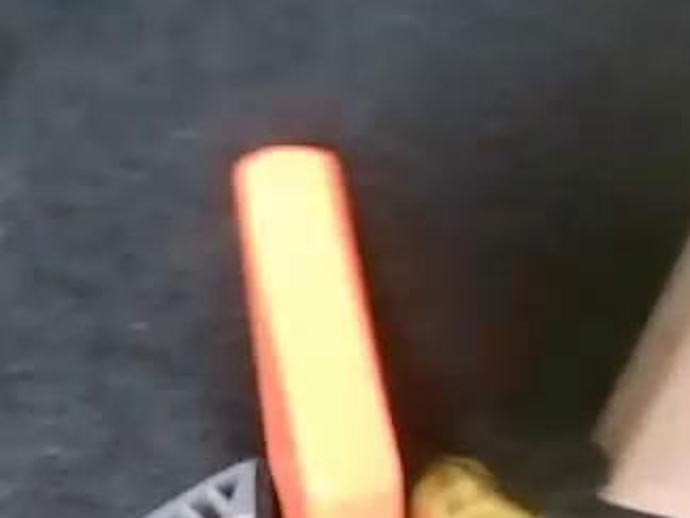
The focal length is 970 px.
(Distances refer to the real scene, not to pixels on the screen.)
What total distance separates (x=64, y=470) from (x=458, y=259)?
0.052 meters

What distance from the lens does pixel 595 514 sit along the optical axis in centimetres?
11.6

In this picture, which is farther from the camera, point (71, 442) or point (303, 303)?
point (71, 442)

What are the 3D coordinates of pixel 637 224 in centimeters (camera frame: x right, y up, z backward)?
(2.9, 0.3, -9.9)

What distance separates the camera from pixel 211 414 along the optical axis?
0.108 m

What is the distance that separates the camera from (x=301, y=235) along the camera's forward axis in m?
0.090

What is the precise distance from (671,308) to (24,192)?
0.067 m

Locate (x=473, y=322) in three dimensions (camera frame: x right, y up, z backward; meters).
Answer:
(0.014, -0.007, -0.104)

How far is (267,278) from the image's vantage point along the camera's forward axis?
0.089m

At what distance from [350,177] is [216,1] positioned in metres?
0.021

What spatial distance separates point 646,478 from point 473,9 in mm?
54

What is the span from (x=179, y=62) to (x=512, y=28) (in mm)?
30

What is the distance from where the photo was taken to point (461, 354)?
0.106 m

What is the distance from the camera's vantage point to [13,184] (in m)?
0.096

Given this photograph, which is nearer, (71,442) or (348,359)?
(348,359)

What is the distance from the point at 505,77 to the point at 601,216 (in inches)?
0.70

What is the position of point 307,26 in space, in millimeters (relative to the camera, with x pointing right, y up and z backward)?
(-3, 21, -90)

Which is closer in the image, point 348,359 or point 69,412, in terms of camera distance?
point 348,359

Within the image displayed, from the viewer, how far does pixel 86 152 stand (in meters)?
0.095

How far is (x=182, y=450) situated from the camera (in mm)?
110

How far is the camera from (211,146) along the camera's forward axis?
9.5 centimetres
